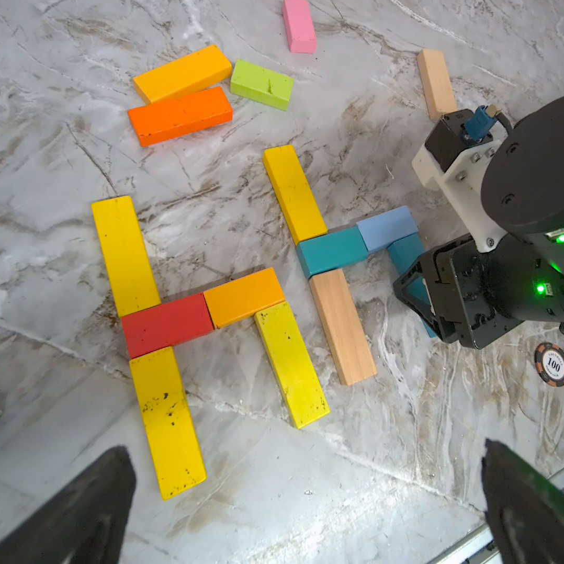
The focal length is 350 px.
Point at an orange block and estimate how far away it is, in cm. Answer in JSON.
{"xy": [164, 120], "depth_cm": 31.5}
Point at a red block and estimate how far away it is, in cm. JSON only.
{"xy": [167, 325], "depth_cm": 26.2}
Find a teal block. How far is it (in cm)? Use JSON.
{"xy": [331, 251], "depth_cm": 31.5}
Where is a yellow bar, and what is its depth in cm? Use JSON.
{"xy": [275, 320], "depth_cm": 28.4}
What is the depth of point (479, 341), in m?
0.238
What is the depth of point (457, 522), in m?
0.283
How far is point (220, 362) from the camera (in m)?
0.278
